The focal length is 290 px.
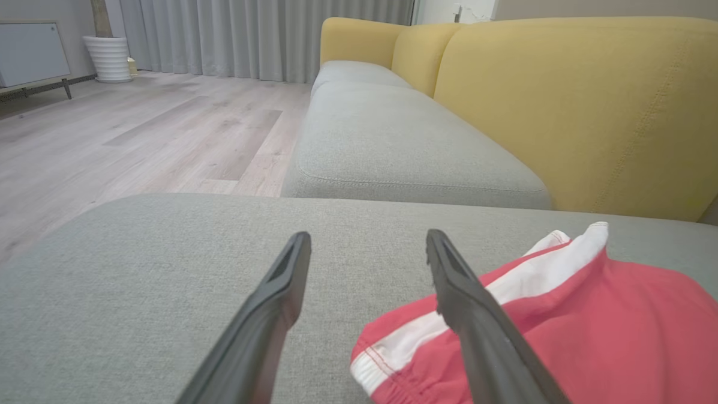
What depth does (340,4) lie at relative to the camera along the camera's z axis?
3.182m

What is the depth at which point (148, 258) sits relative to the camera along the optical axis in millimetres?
265

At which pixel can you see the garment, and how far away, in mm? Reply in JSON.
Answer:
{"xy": [582, 340], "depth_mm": 175}

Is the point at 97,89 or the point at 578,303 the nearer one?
the point at 578,303

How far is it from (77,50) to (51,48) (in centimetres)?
73.6

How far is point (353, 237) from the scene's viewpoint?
31.1 cm

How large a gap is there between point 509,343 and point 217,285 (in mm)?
234

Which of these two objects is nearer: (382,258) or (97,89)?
(382,258)

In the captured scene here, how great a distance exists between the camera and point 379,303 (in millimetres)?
230

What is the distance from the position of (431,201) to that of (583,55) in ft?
1.550

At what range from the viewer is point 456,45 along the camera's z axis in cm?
128.7

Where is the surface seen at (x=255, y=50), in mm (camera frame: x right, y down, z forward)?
(-1150, -1685, 3318)

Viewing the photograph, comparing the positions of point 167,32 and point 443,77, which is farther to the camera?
point 167,32

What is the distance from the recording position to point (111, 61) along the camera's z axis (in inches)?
100.86

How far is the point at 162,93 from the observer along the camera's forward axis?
2412 mm

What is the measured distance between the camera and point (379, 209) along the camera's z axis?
1.250ft

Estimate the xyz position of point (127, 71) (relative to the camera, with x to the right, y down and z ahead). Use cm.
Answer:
(-211.6, -119.8, 269.5)

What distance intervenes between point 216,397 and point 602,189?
72.0cm

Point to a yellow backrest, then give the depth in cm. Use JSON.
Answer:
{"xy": [588, 106], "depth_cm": 58.4}
